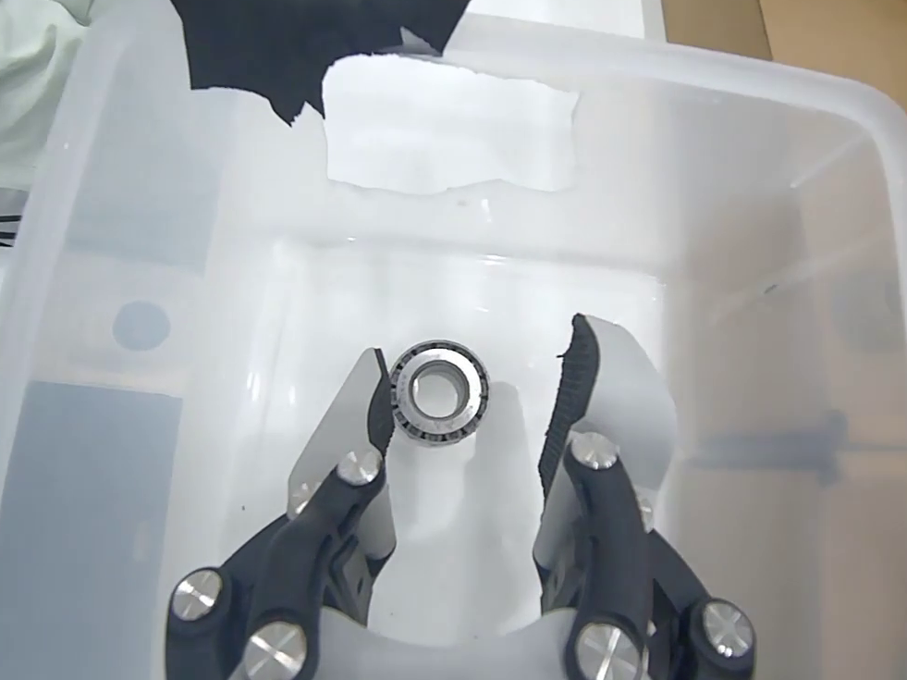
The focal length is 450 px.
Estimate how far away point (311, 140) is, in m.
0.131
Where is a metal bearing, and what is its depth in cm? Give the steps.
Position in the image: (449, 365)
Endpoints: (440, 340), (440, 444)
Size in pixels = 444 − 340 = 104 px
Physical size ≈ 3.8 cm
Distance from the camera = focal length × physical size / size in pixels = 450 × 3.8 / 104 = 16.4 cm
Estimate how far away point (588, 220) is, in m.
0.164
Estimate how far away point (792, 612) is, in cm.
11.0
